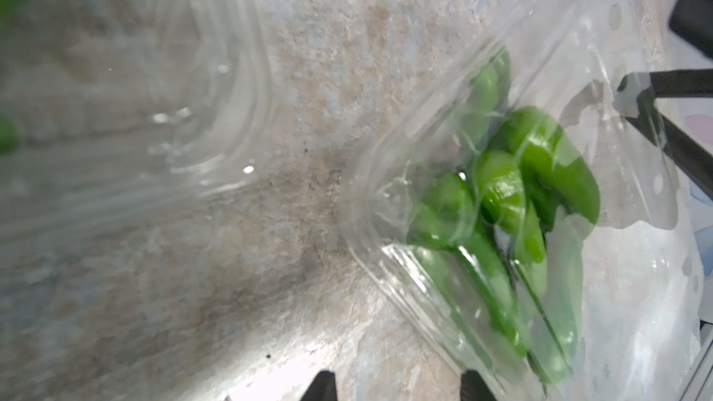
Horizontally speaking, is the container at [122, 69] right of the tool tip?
nope

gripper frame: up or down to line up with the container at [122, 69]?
up

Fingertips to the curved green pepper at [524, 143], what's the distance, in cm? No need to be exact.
~10cm

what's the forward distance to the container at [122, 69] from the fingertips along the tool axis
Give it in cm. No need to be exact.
~4cm

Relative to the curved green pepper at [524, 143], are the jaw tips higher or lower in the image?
lower

